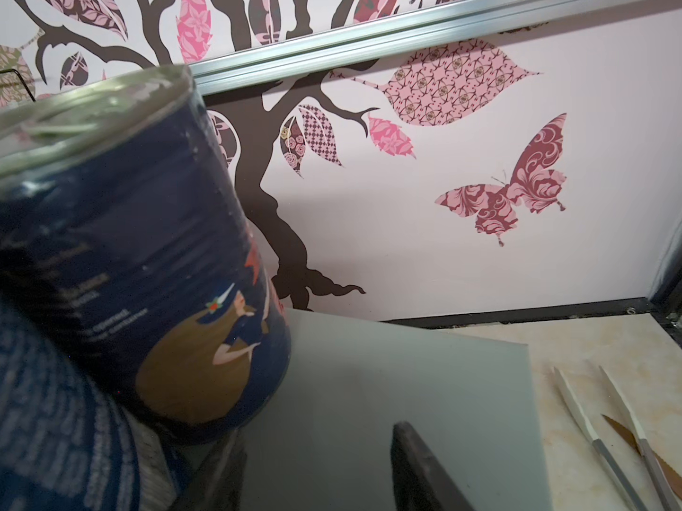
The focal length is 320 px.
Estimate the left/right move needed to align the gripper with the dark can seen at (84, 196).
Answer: left: 4.5 centimeters
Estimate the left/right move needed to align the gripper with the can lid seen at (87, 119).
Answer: left: 4.8 centimeters
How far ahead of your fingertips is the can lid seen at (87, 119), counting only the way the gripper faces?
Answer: 1.3 centimeters
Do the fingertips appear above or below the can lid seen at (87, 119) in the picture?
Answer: below
